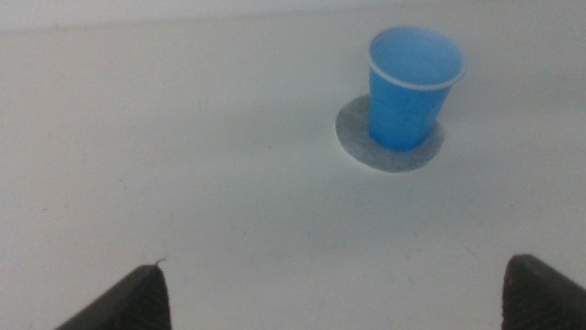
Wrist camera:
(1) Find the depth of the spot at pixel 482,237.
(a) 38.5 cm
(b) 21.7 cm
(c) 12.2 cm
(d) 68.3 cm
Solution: a
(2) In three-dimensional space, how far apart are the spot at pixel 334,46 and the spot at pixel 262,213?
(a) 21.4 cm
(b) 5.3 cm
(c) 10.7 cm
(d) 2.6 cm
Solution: a
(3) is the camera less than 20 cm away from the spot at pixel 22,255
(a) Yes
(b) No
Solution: b
